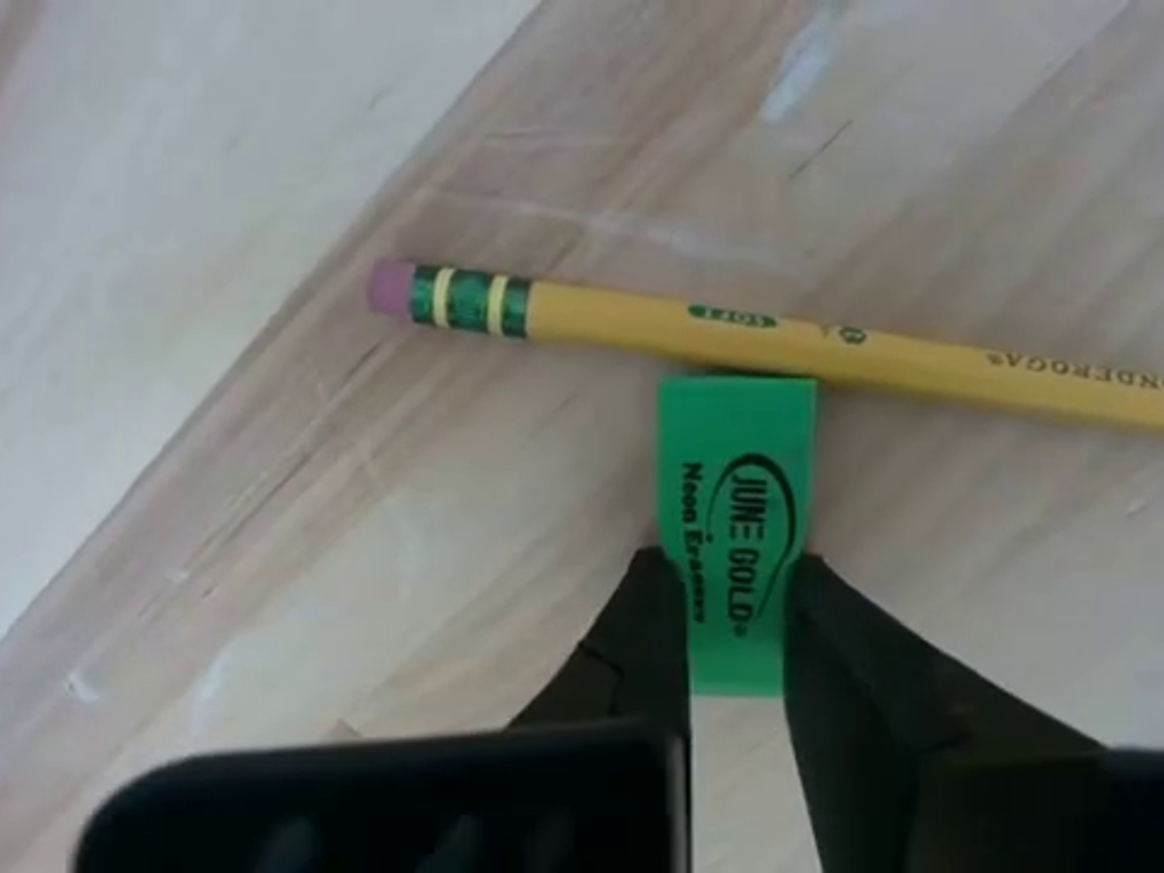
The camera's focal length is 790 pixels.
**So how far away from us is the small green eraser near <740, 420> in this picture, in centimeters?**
The small green eraser near <740, 420> sits about 8.8 centimeters away.

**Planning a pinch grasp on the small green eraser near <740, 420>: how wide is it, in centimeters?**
roughly 1.7 centimeters

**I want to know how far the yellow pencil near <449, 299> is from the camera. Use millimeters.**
That's 88 millimeters.

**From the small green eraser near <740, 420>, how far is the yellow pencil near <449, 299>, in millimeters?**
Around 35 millimeters.

